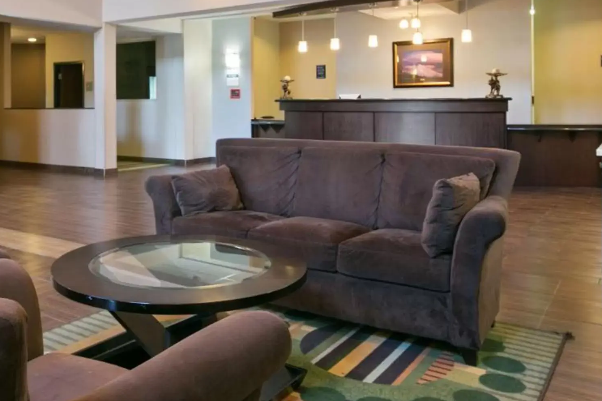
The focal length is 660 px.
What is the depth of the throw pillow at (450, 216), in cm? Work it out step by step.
Edges: (472, 172), (426, 253)
Actual size ≈ 38.8 cm
Size in pixels = √((472 − 426)² + (253 − 172)²) = 93 px
Distance = focal length × actual size / size in pixels = 660 × 38.8 / 93 = 275.4 cm
